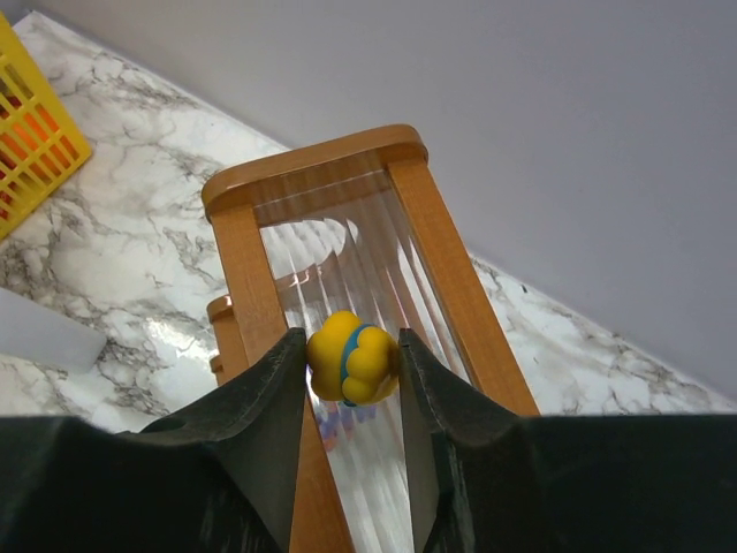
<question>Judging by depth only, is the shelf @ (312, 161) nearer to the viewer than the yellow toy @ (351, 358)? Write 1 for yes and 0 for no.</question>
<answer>0</answer>
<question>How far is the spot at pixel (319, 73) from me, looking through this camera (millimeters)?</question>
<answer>426 mm</answer>
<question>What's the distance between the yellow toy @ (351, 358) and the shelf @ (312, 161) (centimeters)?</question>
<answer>10.3 cm</answer>
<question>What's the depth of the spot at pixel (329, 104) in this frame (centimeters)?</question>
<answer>45.7 cm</answer>
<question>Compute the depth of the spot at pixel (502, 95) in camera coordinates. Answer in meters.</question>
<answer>0.330 m</answer>
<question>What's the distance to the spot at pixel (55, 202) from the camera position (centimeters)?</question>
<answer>54.1 cm</answer>
